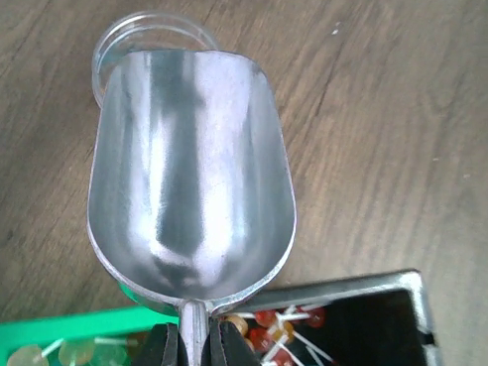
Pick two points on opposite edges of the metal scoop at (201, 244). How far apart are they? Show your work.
Physical span ≈ 5.4 cm
Edge pixels: (91, 244), (292, 244)
Span in pixels = 292 − 91 = 201 px
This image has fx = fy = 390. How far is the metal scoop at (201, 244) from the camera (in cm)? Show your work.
Distance = focal length × physical span / span in pixels = 390 × 5.4 / 201 = 10.5 cm
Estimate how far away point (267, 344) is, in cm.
24.6
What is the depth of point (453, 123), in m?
0.316
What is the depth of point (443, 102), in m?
0.320
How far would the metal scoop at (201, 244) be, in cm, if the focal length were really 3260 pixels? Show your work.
Distance = focal length × physical span / span in pixels = 3260 × 5.4 / 201 = 87.6 cm
